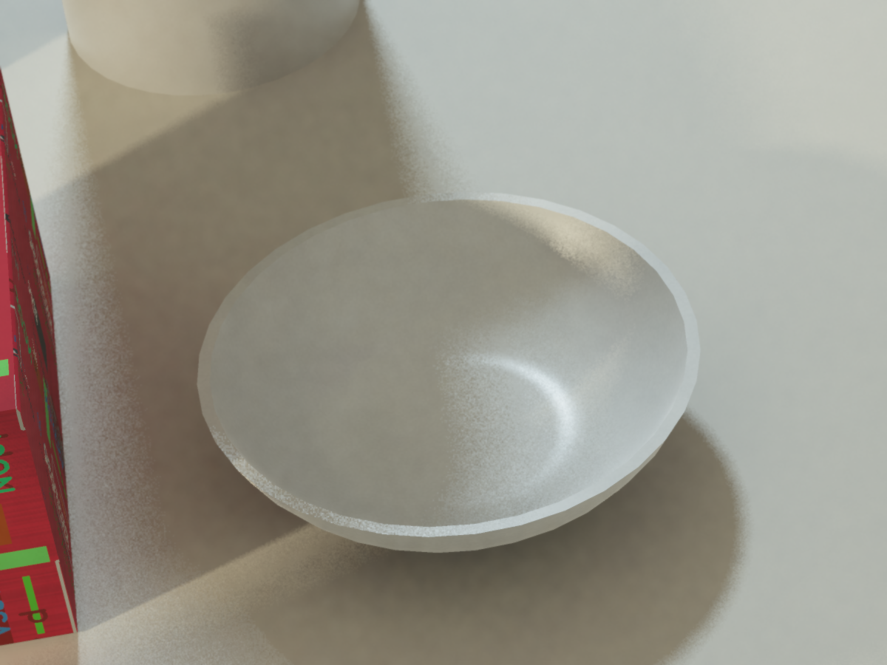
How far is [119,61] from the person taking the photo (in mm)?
759

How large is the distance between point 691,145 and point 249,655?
20.8cm

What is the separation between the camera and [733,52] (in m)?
0.75

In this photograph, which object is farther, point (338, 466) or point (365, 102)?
point (365, 102)

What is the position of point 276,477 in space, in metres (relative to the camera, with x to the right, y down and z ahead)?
(-0.039, 0.034, 0.618)

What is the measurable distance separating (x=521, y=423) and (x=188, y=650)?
10.1cm

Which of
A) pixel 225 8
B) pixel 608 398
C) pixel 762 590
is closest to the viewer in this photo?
pixel 762 590

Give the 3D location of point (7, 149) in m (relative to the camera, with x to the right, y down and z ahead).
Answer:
(-0.105, -0.044, 0.635)

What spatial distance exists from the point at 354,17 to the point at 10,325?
0.754ft

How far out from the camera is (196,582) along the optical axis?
61.8 centimetres

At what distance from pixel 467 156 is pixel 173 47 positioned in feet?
0.30

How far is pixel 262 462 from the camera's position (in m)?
0.62

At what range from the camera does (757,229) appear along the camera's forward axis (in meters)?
0.70

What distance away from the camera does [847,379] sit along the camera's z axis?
0.65m

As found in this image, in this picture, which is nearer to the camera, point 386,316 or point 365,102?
point 386,316

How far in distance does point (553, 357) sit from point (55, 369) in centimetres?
12.6

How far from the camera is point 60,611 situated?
23.73 inches

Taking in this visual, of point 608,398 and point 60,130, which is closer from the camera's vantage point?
point 608,398

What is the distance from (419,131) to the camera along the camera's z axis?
2.421ft

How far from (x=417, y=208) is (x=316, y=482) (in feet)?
0.26

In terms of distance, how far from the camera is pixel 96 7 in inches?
29.50

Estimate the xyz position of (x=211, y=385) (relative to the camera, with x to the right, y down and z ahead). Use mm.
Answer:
(-55, 12, 623)

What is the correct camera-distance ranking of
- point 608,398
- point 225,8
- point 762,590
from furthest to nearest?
point 225,8, point 608,398, point 762,590
